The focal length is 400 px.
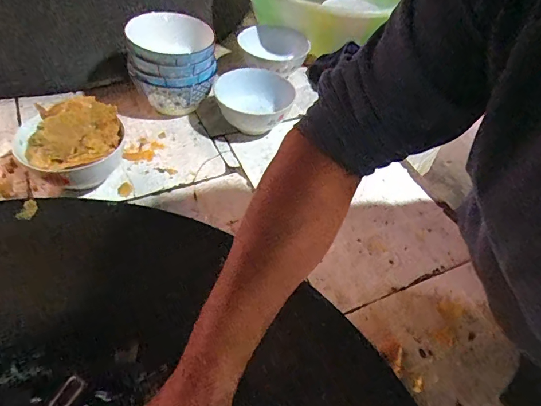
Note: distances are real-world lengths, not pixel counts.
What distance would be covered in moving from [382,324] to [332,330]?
0.182ft

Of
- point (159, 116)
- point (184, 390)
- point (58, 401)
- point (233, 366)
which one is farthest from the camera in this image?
point (159, 116)

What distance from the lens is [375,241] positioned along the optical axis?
505 millimetres

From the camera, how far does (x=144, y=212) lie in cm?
50.2

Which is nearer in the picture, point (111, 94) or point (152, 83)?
point (152, 83)

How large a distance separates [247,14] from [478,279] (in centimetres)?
71.4

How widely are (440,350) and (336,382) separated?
0.375 feet

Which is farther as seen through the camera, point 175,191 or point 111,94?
point 111,94

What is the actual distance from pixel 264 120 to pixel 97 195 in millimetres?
247

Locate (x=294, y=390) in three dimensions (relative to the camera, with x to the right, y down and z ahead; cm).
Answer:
(2.6, 19.8, 42.1)

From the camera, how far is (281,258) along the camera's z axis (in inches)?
11.87

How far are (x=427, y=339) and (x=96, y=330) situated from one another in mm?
394

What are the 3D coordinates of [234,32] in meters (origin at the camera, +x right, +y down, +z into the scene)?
(-0.079, -0.372, 0.869)

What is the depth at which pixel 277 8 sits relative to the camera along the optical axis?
74.1 cm

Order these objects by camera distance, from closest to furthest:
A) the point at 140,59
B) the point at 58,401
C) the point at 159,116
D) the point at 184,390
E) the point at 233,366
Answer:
1. the point at 184,390
2. the point at 233,366
3. the point at 58,401
4. the point at 140,59
5. the point at 159,116

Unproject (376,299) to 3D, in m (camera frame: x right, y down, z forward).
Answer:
(0.121, 0.109, 0.453)

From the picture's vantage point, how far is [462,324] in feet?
1.43

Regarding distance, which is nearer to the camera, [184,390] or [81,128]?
[184,390]

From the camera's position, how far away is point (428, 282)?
1.547 ft

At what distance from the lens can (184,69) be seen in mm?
557

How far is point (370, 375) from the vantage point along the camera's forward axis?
407 mm

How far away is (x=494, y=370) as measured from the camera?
0.40 meters

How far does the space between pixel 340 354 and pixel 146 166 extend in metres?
0.35
